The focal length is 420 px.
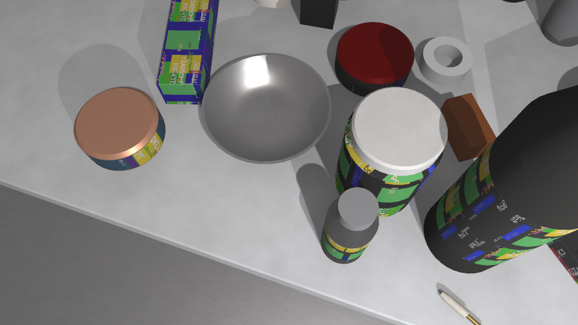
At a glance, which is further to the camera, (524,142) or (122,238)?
(122,238)

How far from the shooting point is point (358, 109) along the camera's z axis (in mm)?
332

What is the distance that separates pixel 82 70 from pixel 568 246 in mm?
536

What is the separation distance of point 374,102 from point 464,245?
0.446ft

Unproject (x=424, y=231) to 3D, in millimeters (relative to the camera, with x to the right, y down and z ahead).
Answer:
(131, 66, 405)

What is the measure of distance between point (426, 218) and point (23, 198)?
1.252 meters

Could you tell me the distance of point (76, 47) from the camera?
1.660ft

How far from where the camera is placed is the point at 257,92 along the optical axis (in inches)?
18.59

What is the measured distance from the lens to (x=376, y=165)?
318mm

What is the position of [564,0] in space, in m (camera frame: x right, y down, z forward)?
(0.301, -0.177, 0.460)

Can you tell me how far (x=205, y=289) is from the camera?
3.736 feet

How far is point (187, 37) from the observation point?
18.21 inches

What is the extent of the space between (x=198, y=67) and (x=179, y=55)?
27 millimetres

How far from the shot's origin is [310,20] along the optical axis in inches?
20.03

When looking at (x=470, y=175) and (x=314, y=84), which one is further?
(x=314, y=84)

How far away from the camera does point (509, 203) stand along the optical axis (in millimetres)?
260

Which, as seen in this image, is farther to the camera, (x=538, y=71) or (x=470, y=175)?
(x=538, y=71)
